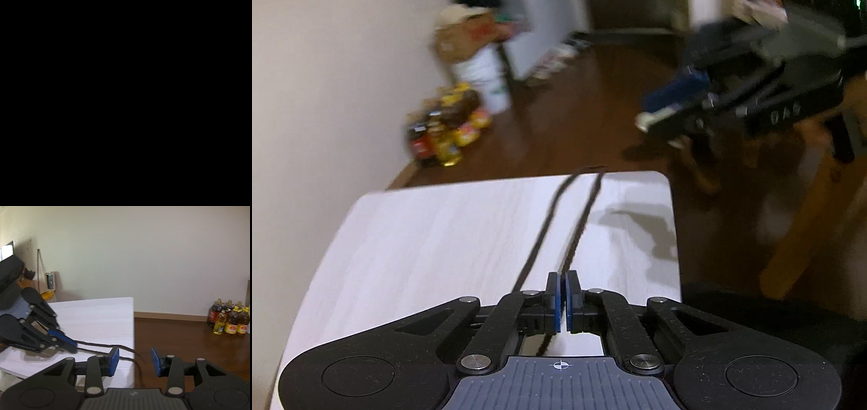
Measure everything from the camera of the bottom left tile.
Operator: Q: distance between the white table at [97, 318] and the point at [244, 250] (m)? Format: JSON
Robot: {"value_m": 1.718}
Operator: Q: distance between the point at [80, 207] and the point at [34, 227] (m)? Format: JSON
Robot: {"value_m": 0.846}
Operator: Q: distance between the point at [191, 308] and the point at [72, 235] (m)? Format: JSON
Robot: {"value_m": 1.717}
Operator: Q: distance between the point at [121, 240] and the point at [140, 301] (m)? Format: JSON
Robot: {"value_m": 0.755}
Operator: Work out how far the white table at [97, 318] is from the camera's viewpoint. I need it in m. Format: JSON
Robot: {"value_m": 0.381}
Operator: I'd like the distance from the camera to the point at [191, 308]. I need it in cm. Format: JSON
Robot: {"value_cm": 151.6}
